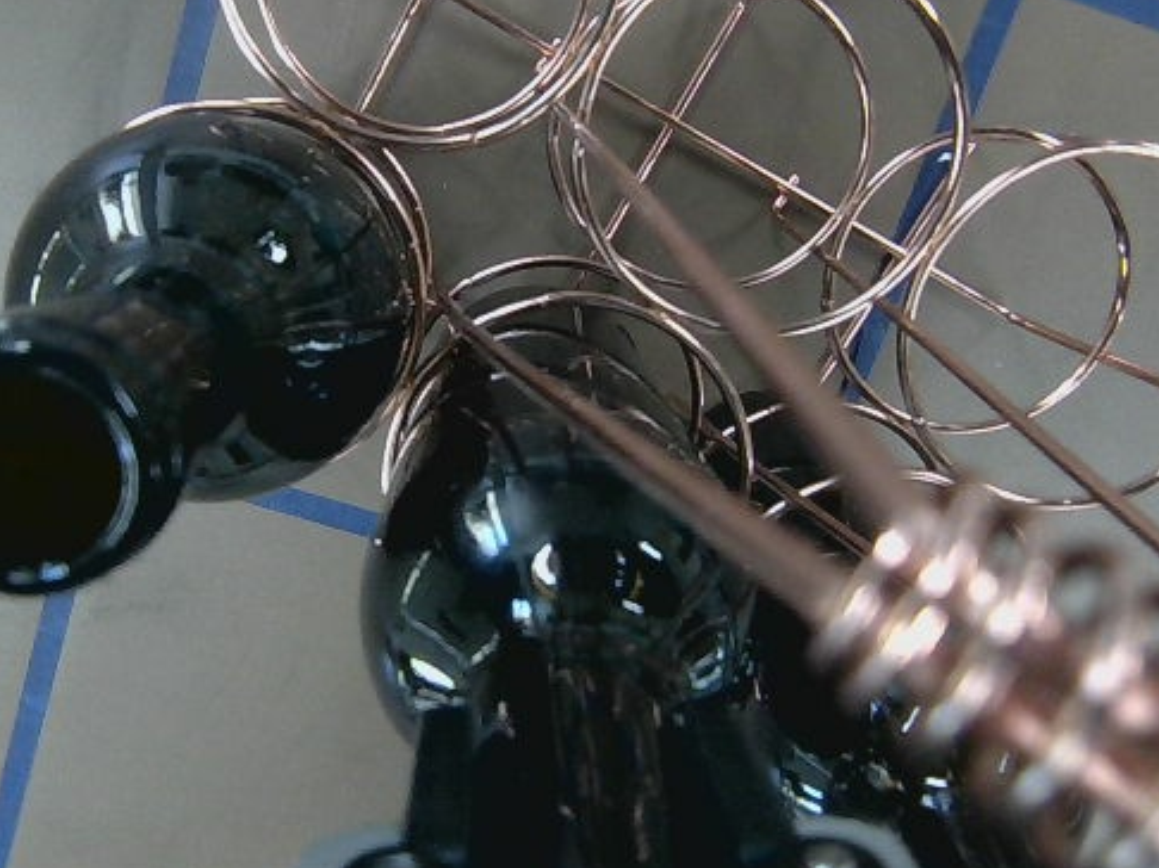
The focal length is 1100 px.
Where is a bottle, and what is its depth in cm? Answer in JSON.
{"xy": [208, 330], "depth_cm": 17.3}
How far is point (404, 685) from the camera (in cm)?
17.1
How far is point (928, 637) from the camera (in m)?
0.173
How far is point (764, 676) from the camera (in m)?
0.269
